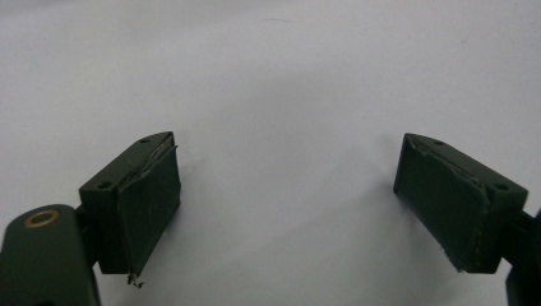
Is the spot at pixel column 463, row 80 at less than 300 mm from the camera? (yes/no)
Yes
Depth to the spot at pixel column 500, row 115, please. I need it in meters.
Approx. 0.122 m
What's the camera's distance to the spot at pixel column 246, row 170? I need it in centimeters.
Approx. 10.8 cm
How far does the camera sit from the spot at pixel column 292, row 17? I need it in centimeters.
Approx. 14.9 cm
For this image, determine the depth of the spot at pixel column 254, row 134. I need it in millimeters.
Approx. 116 mm
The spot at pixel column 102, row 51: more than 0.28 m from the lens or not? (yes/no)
No
